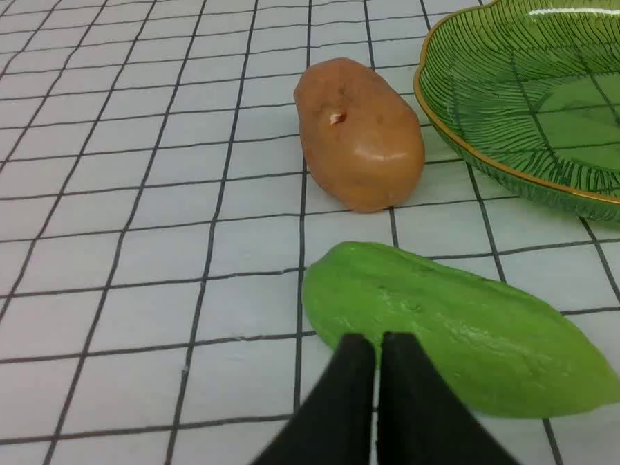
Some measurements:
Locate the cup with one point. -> Not in view.
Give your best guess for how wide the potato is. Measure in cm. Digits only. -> 6.2
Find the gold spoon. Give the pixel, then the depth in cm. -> No gold spoon in view.
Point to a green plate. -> column 472, row 126
